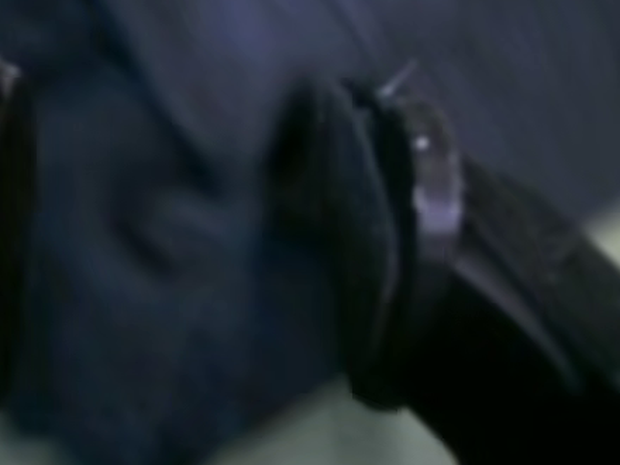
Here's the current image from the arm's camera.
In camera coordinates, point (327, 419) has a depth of 177 mm.
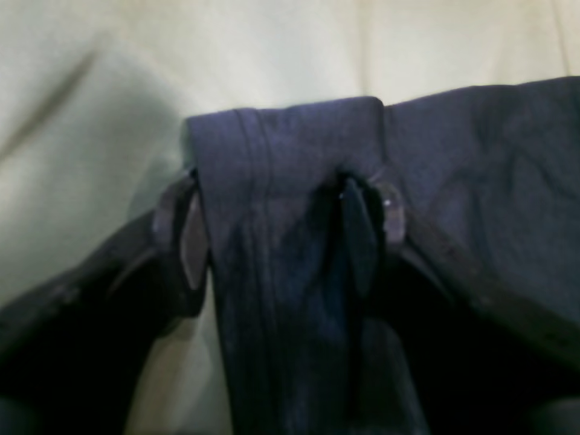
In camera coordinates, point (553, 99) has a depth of 161 mm.
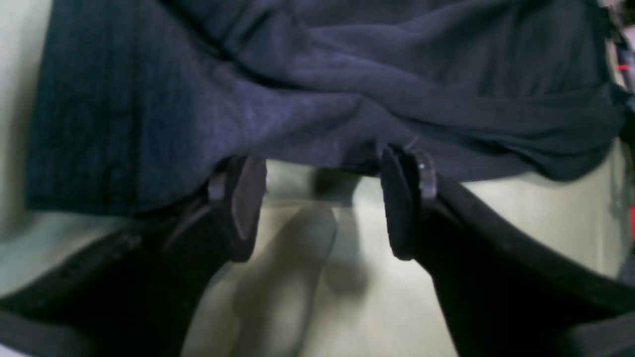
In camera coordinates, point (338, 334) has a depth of 124 mm.
